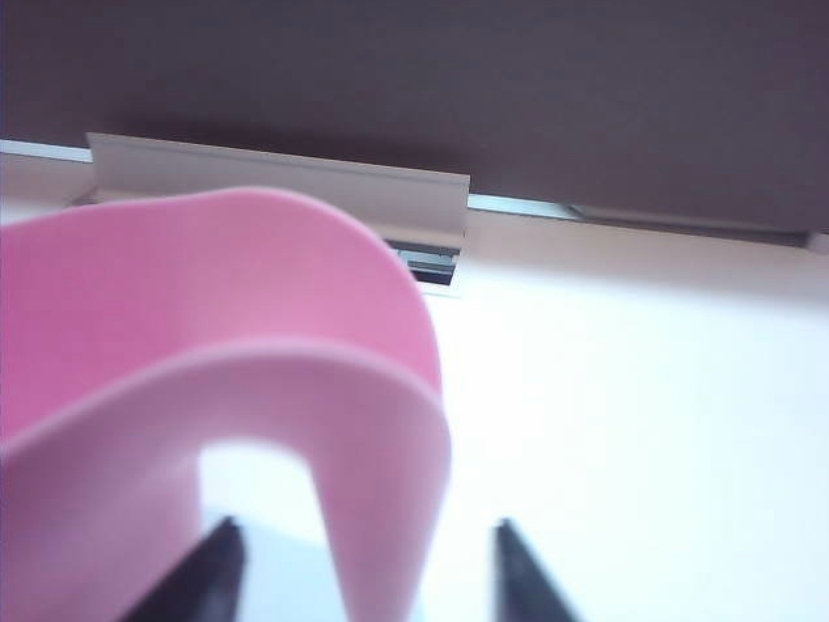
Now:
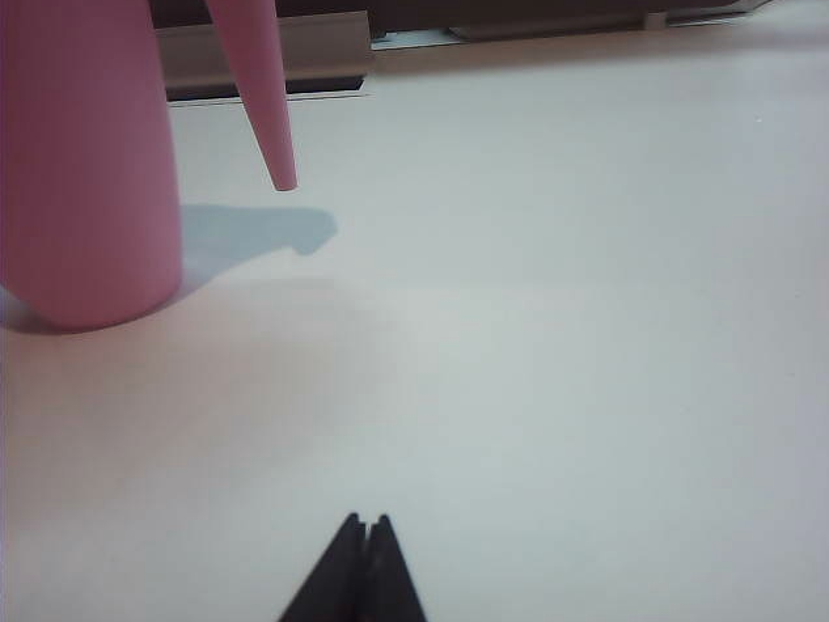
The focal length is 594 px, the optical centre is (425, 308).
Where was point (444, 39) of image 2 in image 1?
[557, 213]
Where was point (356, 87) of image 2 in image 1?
[448, 279]
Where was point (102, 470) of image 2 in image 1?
out of view
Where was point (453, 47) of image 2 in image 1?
[567, 225]
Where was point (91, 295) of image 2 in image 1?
out of view
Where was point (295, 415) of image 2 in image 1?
out of view
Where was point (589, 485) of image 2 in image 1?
out of view
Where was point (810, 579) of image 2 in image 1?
out of view
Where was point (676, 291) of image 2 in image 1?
out of view
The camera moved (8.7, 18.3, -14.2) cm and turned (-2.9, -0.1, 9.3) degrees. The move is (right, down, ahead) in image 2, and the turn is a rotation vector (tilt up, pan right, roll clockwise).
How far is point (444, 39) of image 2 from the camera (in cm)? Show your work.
Same point in image 1: (557, 213)
Lens distortion: small
Without the rotation = (557, 213) rotated by (2.9, 0.1, -9.3) degrees = (540, 161)
Parallax in y = 161 - 39 = 122 px
Pixels from centre = 161 - 308 = -147 px
Depth = (focal length * move down - pixels from centre * move ahead) / parallax = (594 * 18.3 - (-147) * (-14.2)) / 122 = (10870.2 - 2087.4) / 122 = 8782.8 / 122 = 72.0 cm
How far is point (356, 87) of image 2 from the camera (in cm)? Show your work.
Same point in image 1: (448, 279)
Lens distortion: small
Without the rotation = (448, 279) rotated by (2.9, 0.1, -9.3) degrees = (442, 245)
Parallax in y = 245 - 87 = 158 px
Pixels from centre = 245 - 308 = -63 px
Depth = (focal length * move down - pixels from centre * move ahead) / parallax = (594 * 18.3 - (-63) * (-14.2)) / 158 = (10870.2 - 894.6) / 158 = 9975.6 / 158 = 63.1 cm
